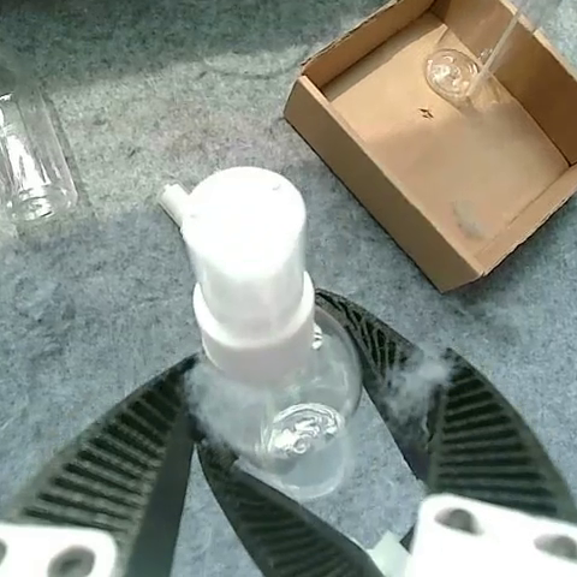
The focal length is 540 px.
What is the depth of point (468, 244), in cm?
34.5
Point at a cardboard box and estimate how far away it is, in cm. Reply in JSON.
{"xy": [460, 183], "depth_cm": 35.5}
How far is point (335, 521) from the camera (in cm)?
29.3
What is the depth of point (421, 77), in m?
0.368
